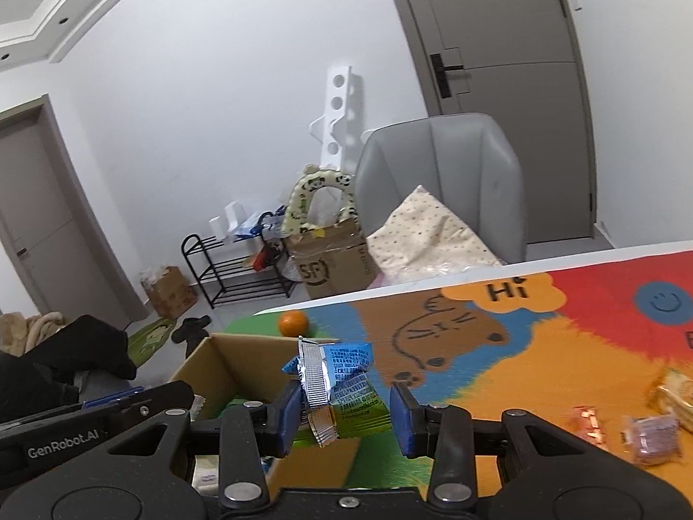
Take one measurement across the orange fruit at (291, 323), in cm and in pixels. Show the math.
Actual size: about 4.1 cm
Opposite edges: (278, 323), (309, 323)
Apparent size = 309 - 278 = 31 px
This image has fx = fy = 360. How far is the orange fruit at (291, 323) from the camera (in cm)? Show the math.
Depth = focal length * actual size / apparent size = 360 * 4.1 / 31 = 47.6 cm
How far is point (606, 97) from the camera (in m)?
1.096
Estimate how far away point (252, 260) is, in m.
2.071
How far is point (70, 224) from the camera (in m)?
2.014
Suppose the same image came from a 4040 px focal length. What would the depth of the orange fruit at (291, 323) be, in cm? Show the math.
Depth = focal length * actual size / apparent size = 4040 * 4.1 / 31 = 534.3 cm
